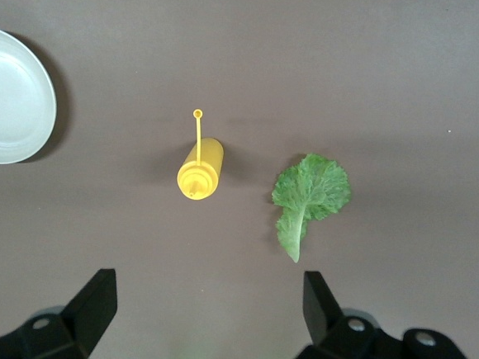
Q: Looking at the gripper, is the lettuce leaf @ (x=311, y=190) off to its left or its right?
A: Easy: right.
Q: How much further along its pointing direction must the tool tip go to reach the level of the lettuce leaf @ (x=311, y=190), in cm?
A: Roughly 33.4 cm.
